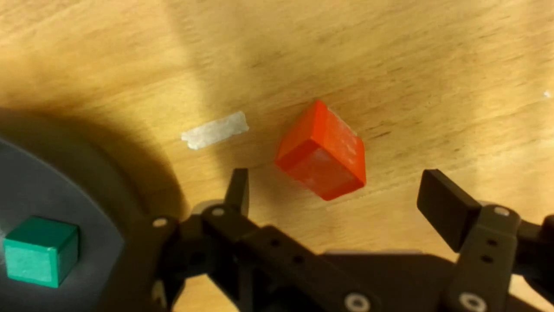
Measured point to point, the small red-orange cube @ (322, 156) and the short whitish strip @ (215, 129) are 7.5 centimetres apart.
Measured from the camera, the farther of the small red-orange cube @ (322, 156) and the short whitish strip @ (215, 129) is the short whitish strip.
The z-distance from the camera to the surface at (514, 193) is 20.7 centimetres.
The Euclidean distance from the surface at (368, 230) to the surface at (198, 169) measures 12.3 centimetres.
Relative to the camera, the surface at (198, 169) sits at a depth of 20.5 centimetres.
From the look of it, the surface at (368, 230) is 22.2 centimetres from the camera.
Measured point to point, the surface at (514, 193) and the surface at (462, 204) are 11.5 centimetres apart.
From the viewpoint of this photo, the surface at (384, 280) is 8.5 centimetres away.
